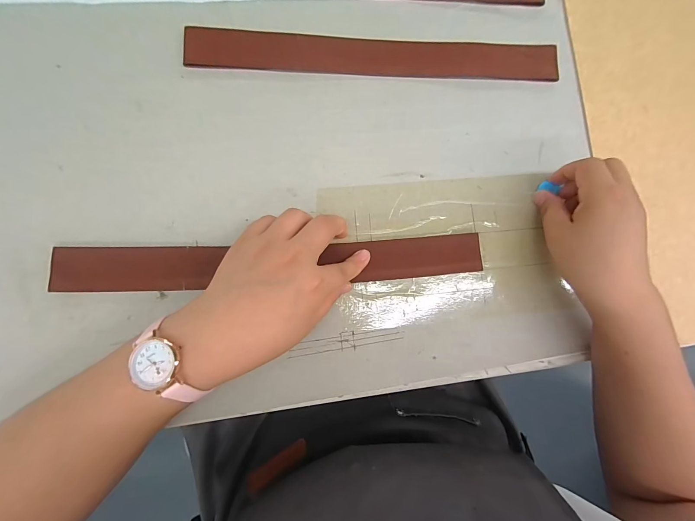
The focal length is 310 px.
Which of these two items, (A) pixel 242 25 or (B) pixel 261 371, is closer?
(B) pixel 261 371

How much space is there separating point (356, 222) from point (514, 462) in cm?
23.0

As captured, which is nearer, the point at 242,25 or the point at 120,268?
the point at 120,268

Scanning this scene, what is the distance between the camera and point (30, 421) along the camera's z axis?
0.185 meters

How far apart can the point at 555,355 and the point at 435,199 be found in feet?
0.609

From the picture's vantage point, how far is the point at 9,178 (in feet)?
0.809

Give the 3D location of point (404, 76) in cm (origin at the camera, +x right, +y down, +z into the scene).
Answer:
(5.5, -17.9, 30.3)

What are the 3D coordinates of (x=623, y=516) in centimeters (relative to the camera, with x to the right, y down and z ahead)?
(24.1, 22.4, 27.2)

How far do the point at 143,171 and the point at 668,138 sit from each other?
524 mm

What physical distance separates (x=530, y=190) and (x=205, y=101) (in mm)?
317

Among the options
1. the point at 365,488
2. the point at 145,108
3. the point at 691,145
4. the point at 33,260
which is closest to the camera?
the point at 365,488

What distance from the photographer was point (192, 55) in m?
0.278

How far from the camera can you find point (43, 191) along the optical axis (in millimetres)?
249

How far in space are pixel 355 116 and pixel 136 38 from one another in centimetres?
20.5

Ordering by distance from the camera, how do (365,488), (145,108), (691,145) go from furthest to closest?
(691,145) → (145,108) → (365,488)

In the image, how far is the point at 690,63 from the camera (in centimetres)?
34.4

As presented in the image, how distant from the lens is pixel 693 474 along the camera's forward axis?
0.240 metres

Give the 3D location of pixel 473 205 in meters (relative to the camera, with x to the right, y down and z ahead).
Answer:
(0.120, -0.053, 0.298)

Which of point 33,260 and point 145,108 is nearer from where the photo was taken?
point 33,260

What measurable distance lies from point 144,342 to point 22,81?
0.257m

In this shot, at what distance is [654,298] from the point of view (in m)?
0.236

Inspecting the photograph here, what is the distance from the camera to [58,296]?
0.242 metres

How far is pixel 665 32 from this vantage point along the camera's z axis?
0.343 m
